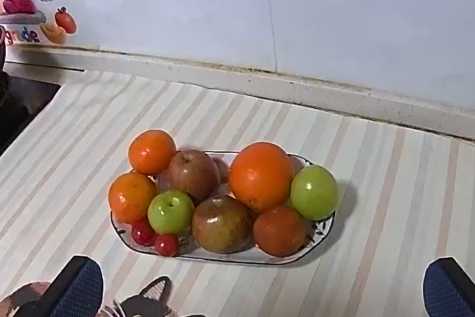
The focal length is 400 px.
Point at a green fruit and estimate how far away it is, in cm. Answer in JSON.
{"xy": [315, 191], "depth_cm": 41.1}
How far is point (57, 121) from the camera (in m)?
0.651
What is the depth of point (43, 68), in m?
0.789
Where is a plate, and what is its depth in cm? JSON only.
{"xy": [319, 228], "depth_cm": 43.2}
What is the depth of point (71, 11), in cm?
66.7
